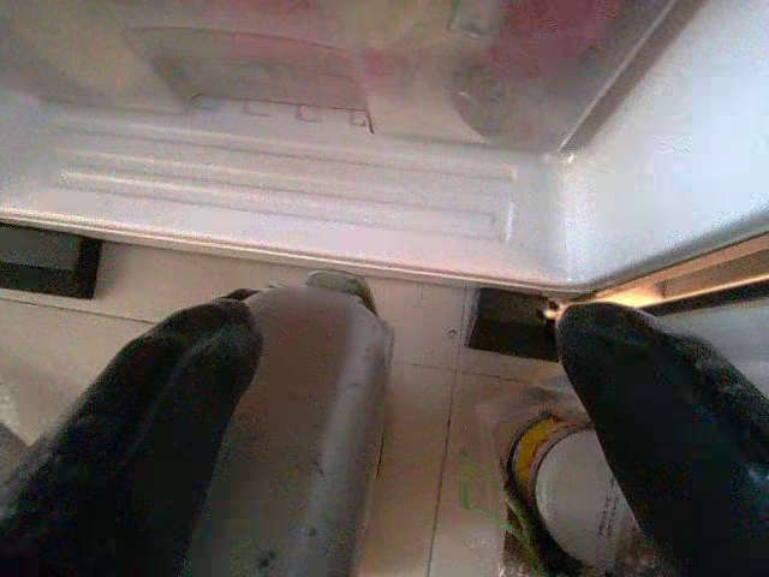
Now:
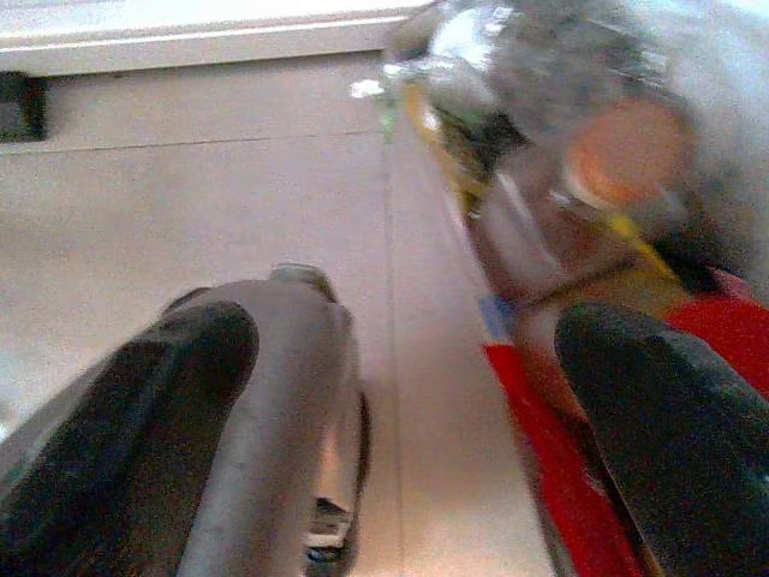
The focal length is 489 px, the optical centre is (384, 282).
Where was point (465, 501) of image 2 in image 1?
out of view
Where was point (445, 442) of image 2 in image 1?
out of view
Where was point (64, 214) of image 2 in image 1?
hidden
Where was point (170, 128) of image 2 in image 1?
hidden
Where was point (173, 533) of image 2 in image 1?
on the gripper
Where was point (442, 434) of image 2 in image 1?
out of view
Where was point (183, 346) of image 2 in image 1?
on the gripper
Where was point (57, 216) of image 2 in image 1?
hidden
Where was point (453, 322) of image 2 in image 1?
out of view
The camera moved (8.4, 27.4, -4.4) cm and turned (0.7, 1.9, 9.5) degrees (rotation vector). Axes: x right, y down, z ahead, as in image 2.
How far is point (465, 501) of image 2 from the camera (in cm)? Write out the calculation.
In image 1: out of view, so can't triangulate
Estimated depth ≈ 51.5 cm
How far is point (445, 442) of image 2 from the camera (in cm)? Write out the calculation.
In image 1: out of view, so can't triangulate
Estimated depth ≈ 52.4 cm
